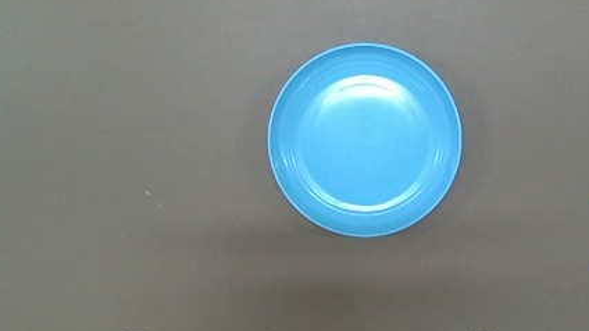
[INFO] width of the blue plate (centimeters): 19.7
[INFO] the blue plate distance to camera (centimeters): 56.7
